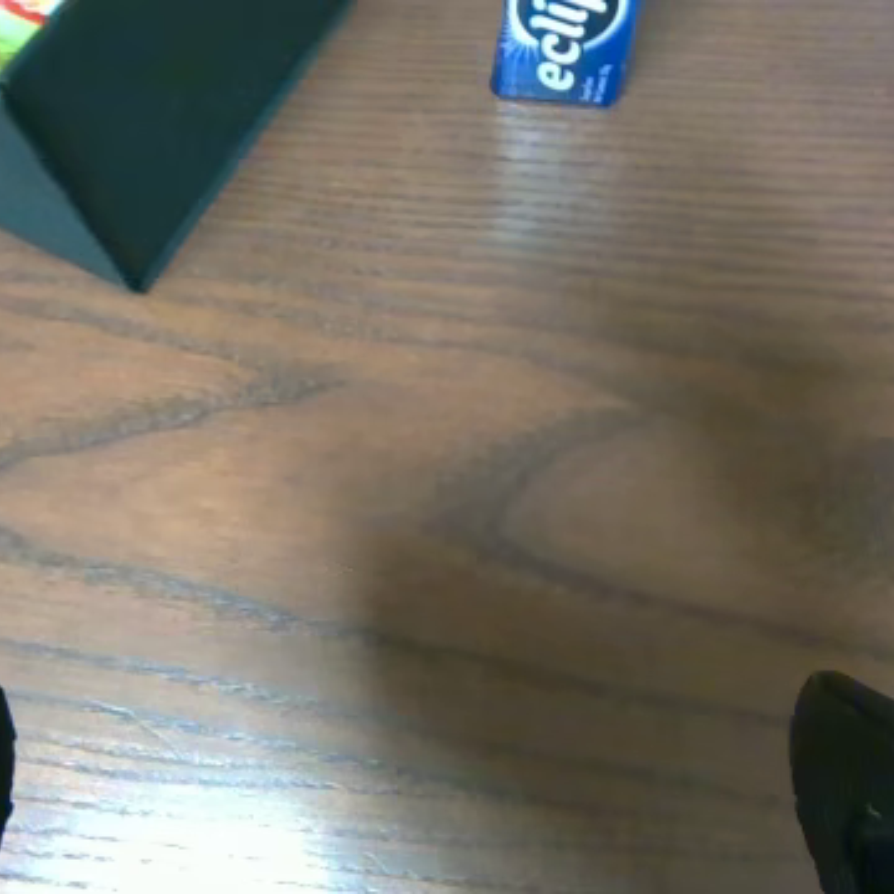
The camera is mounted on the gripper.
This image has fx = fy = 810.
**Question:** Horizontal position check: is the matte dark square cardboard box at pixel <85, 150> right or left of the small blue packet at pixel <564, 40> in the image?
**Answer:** left

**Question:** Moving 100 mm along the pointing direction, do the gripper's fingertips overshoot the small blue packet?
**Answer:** no

